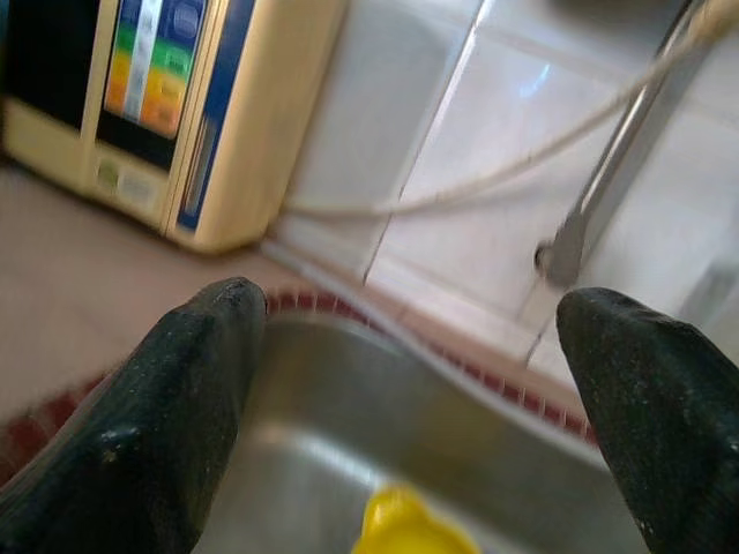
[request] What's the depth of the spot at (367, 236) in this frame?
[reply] 49.5 centimetres
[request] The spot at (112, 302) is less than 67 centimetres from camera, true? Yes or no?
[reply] Yes
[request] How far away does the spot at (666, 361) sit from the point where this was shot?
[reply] 7.0 centimetres
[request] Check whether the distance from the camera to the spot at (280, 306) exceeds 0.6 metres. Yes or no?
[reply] No
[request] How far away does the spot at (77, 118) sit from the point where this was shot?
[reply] 36.1 centimetres
